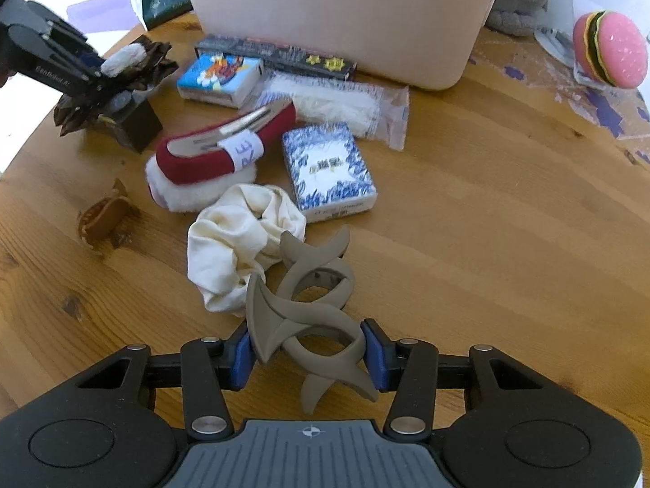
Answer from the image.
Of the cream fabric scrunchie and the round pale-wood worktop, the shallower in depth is the cream fabric scrunchie.
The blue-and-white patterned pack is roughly 4.8 cm across.
